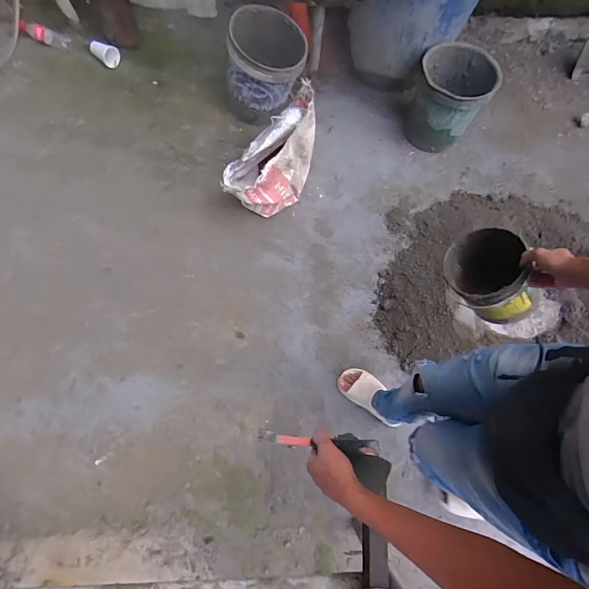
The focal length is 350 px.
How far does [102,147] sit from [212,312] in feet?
2.50

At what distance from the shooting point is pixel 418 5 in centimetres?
115.4

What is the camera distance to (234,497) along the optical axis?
1.16m

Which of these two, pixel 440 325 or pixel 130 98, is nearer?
pixel 440 325

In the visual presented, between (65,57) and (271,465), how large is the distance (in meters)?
1.76

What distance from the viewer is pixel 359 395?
124.2 cm

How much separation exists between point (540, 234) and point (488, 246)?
73.4 cm

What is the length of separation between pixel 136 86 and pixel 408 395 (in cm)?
162.0

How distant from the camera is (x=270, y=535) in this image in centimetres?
115.0

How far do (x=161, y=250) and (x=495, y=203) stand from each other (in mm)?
1322

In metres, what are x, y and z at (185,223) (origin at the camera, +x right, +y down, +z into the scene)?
(-0.407, -0.266, 1.329)

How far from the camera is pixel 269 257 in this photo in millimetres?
1410

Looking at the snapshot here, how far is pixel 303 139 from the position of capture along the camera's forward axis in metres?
1.28

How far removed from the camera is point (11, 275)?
1.19m

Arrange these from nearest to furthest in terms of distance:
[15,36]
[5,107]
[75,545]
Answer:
[75,545]
[5,107]
[15,36]

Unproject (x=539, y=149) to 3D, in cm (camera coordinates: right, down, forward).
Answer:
(105.4, -62.3, 152.3)

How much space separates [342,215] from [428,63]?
63.2cm

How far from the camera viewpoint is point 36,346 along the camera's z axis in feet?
3.73

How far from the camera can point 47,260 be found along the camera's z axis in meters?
1.19

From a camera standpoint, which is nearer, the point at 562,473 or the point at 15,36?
the point at 562,473

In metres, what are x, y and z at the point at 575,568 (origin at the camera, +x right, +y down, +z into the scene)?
(0.352, 0.342, 0.442)

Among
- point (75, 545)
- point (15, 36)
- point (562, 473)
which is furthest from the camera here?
point (15, 36)

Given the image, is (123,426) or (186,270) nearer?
(123,426)
